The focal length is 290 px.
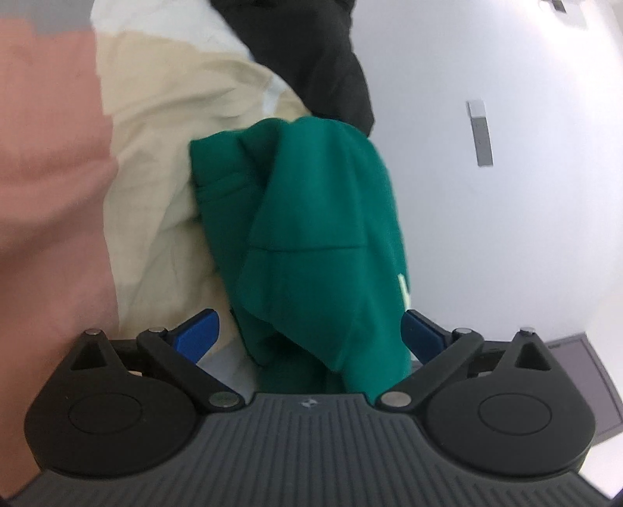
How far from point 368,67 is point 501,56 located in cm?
74.6

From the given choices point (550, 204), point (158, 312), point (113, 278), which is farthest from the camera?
point (550, 204)

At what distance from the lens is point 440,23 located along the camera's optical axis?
3.555 ft

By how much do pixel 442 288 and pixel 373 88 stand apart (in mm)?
1226

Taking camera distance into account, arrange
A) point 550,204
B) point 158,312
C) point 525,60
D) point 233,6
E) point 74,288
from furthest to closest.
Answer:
point 550,204
point 525,60
point 233,6
point 158,312
point 74,288

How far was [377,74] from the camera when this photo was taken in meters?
1.318

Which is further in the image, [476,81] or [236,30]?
[476,81]

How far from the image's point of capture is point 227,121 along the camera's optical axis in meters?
0.222

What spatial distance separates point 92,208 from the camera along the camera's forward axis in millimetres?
108

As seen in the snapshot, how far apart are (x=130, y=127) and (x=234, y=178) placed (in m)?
0.071

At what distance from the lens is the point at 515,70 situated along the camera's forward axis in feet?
3.457

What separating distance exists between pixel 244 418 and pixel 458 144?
163.2cm

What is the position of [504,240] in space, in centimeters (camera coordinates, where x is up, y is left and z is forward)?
(8.0, -112.5, 146.7)

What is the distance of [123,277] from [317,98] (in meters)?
0.332

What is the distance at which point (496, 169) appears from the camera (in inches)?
52.32

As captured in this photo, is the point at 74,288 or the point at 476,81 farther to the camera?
the point at 476,81

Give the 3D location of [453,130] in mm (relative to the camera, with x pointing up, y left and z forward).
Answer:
(642, -736, 1328)

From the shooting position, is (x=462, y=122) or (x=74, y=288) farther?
(x=462, y=122)

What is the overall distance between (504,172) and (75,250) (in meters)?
1.734

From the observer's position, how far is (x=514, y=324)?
1646 millimetres

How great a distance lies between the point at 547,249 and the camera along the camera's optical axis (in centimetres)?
138.8

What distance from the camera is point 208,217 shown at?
175 millimetres

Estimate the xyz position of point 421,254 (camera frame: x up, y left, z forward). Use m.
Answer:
(-0.002, -0.637, 1.656)
